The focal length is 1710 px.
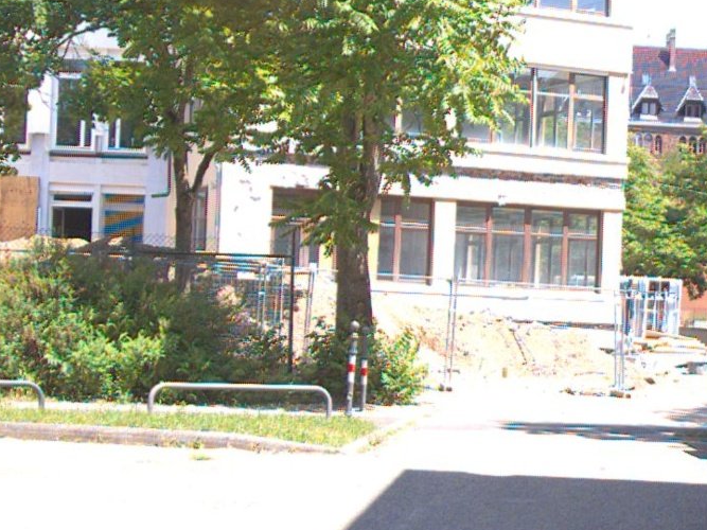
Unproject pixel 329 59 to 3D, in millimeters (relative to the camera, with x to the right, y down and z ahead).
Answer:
(-290, -2443, 21598)

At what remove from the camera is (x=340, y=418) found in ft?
61.4

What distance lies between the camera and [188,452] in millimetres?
15295

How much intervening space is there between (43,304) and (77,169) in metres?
34.3

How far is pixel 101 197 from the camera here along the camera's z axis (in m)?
56.1

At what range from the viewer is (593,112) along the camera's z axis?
56.2 metres

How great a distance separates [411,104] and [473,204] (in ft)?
98.4

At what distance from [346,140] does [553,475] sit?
8909 millimetres

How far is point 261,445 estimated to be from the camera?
1550cm

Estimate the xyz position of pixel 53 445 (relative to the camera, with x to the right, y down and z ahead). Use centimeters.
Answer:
(-264, 152, 1549)

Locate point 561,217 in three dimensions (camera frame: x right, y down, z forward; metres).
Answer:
(6.57, -1.42, 53.89)

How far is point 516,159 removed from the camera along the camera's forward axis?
53110 millimetres

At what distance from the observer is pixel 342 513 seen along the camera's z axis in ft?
37.5

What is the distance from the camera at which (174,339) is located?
2210cm

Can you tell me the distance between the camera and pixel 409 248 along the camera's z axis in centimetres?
5488
